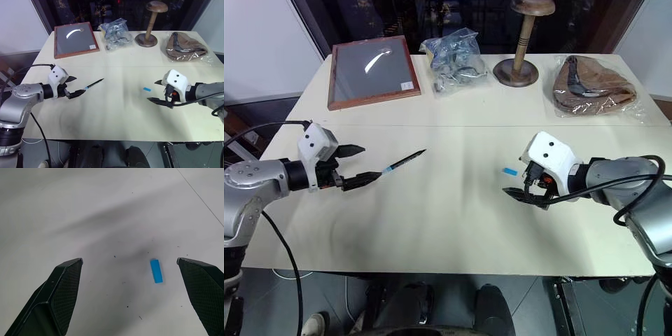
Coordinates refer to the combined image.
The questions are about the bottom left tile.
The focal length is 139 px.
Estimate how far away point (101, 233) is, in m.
0.207
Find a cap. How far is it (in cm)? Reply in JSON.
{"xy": [156, 270], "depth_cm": 19.2}
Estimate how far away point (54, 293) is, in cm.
6.1
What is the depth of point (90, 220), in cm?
21.2
